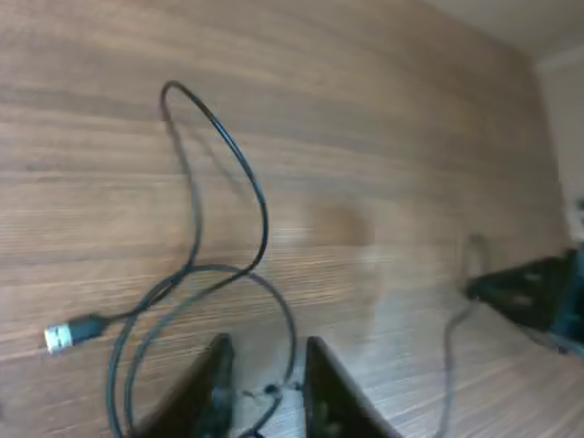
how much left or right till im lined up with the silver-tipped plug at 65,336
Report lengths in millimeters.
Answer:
Roughly 126 mm to the left for the silver-tipped plug at 65,336.
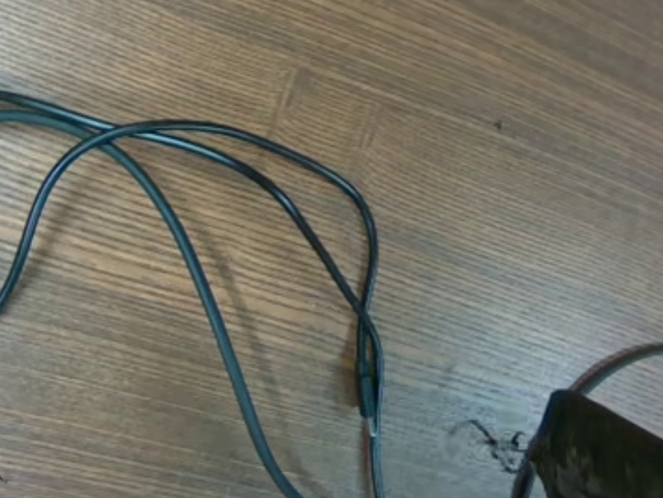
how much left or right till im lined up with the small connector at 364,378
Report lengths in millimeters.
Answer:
Roughly 41 mm to the right for the small connector at 364,378.
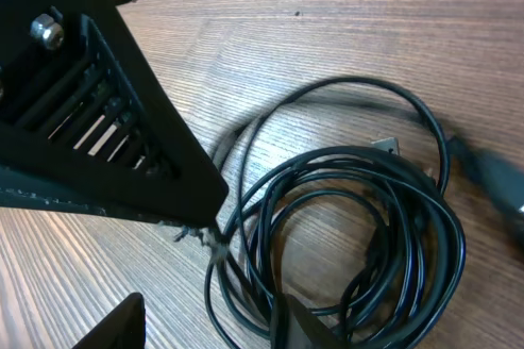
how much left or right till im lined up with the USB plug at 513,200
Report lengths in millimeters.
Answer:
Roughly 125 mm to the right for the USB plug at 513,200.
